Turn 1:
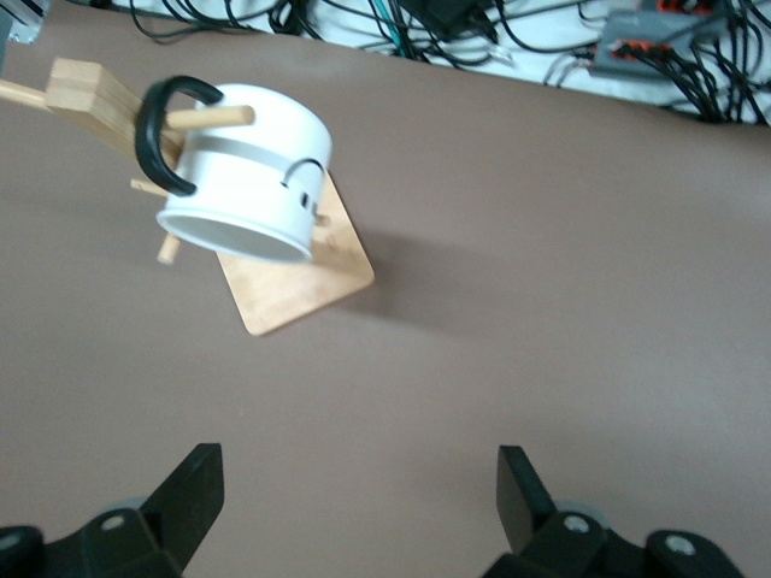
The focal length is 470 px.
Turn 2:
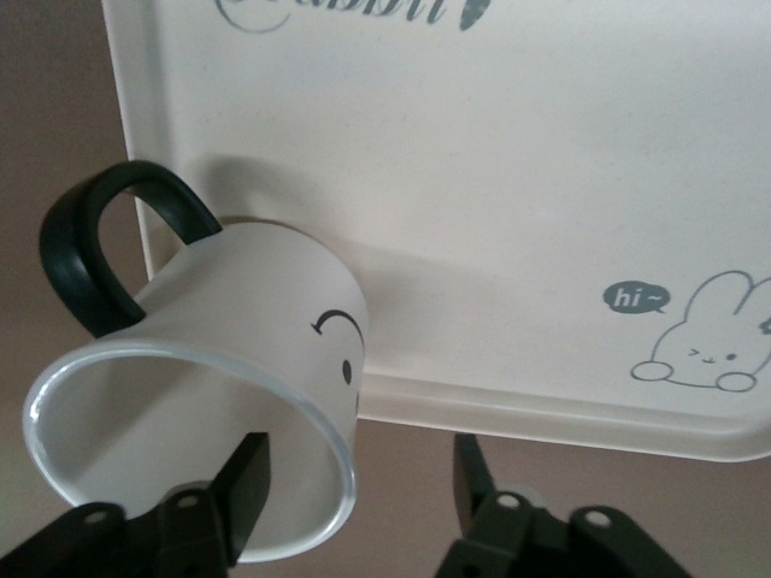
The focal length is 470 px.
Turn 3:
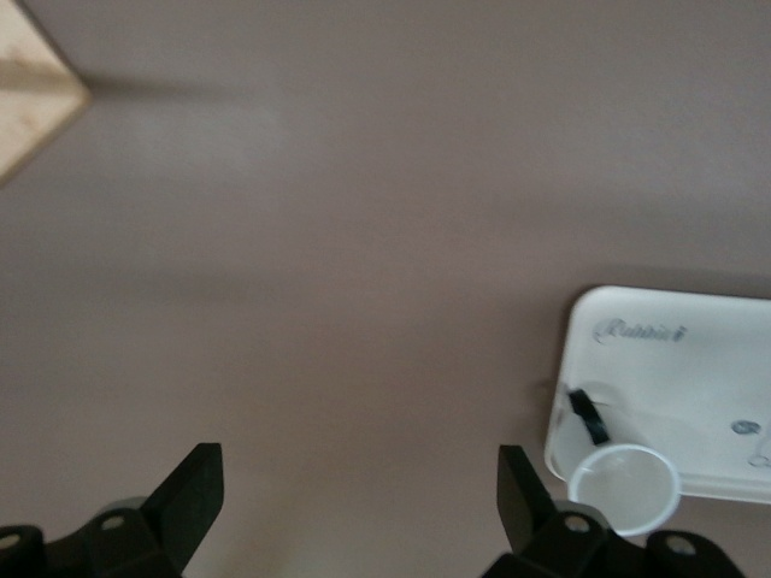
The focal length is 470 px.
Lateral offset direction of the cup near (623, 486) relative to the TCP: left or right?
right
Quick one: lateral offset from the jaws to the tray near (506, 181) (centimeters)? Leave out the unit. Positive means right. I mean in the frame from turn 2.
5.4
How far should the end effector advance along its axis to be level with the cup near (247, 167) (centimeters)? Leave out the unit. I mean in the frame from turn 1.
10.2
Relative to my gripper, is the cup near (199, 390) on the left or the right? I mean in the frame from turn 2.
left
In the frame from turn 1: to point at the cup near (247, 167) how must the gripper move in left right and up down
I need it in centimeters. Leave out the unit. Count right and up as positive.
-6.8, 12.3
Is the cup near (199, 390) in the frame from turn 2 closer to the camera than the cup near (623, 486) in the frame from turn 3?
yes
